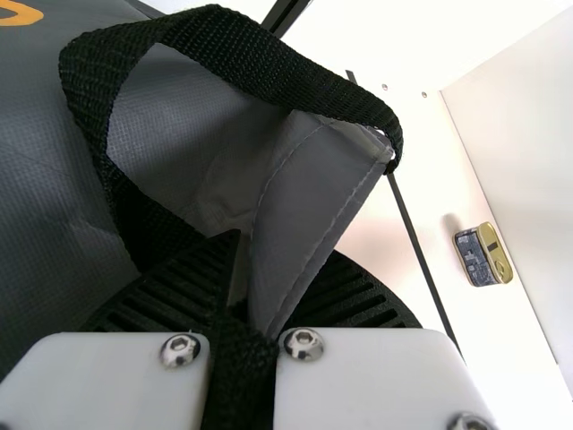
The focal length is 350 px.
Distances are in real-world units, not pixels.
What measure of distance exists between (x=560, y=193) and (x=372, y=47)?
17.16 inches

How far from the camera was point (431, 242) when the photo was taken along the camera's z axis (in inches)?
21.46

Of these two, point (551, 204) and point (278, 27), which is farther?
point (551, 204)

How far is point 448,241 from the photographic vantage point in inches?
22.66

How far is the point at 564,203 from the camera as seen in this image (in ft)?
2.054

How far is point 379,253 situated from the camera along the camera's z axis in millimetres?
461

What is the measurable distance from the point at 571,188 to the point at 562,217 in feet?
0.176

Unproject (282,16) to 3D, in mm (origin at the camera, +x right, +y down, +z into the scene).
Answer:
(-5, -229, 413)

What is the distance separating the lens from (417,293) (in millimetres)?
483

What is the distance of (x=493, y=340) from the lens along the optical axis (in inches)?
21.91

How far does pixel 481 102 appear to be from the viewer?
28.02 inches

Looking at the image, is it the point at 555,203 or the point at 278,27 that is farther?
the point at 555,203

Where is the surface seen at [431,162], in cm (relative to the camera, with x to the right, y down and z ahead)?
(26.4, -8.5, 63.2)

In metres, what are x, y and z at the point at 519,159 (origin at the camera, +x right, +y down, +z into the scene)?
(0.452, -0.098, 0.670)

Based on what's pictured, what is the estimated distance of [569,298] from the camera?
639 mm

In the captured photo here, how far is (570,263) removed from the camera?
63.1 cm

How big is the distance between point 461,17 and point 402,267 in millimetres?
393

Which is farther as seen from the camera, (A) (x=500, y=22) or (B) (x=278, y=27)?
(A) (x=500, y=22)

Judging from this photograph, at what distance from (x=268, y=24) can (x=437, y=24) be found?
28.2 cm

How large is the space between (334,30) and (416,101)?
0.286 meters

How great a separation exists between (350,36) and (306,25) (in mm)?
83
